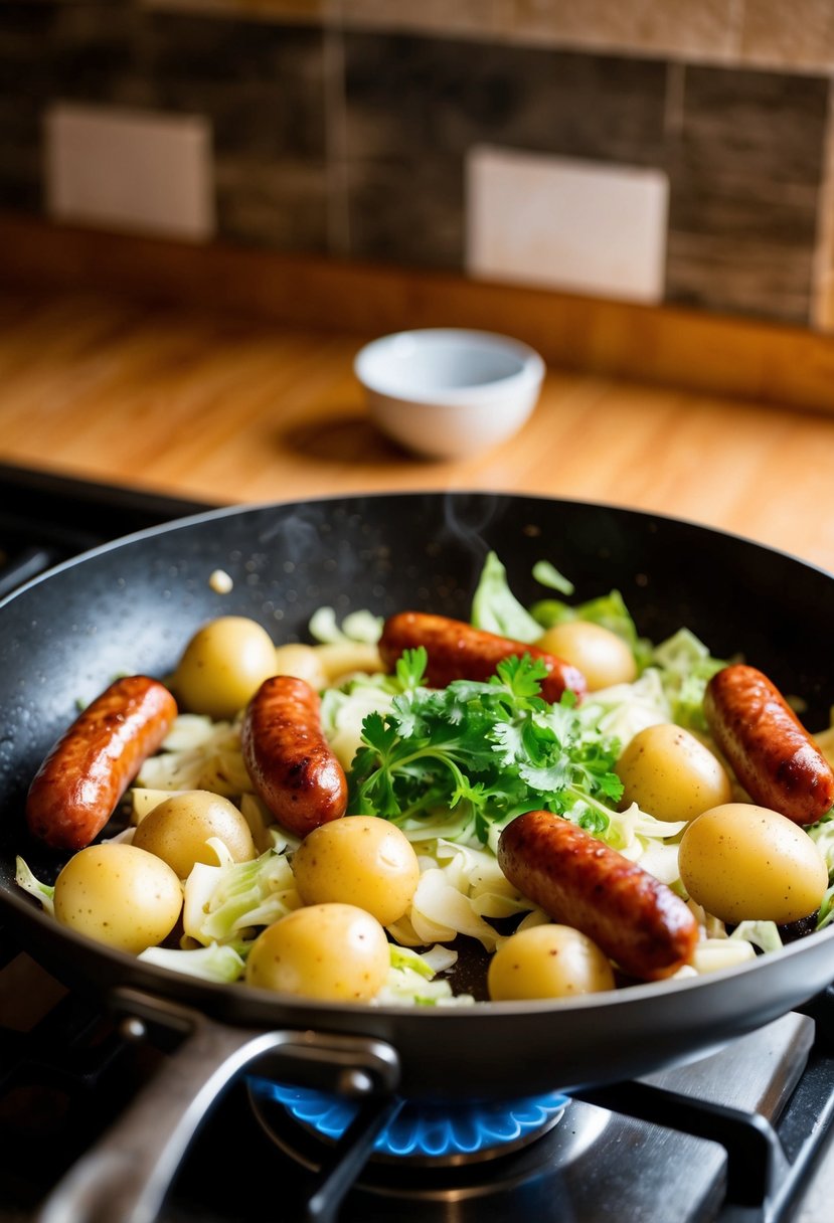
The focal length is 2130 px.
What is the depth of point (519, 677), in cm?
71.5
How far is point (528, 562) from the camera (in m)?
0.85
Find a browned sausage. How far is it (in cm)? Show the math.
Location: (467, 653)
Edges: (381, 634), (585, 683)
Apparent size = √((585 − 381)² + (683 − 634)²) = 210 px
True size ≈ 7.5 cm
Distance = focal length × true size / apparent size = 2130 × 7.5 / 210 = 76.1 cm
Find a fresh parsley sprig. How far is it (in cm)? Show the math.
Location: (483, 752)
Edges: (363, 745), (616, 759)
Apparent size = √((616 − 363)² + (759 − 745)²) = 253 px
True size ≈ 8.3 cm
Distance = focal length × true size / apparent size = 2130 × 8.3 / 253 = 69.9 cm
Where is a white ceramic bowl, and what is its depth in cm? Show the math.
Location: (449, 389)
Edges: (358, 379), (539, 391)
Apparent size = √((539 − 358)² + (391 − 379)²) = 181 px
True size ≈ 8.5 cm
Distance = focal length × true size / apparent size = 2130 × 8.5 / 181 = 100.0 cm
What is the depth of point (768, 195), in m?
1.01
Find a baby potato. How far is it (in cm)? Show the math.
Location: (751, 865)
Edges: (681, 842), (824, 889)
Apparent size = √((824 − 681)² + (889 − 842)²) = 151 px
True size ≈ 4.7 cm
Distance = focal length × true size / apparent size = 2130 × 4.7 / 151 = 66.3 cm
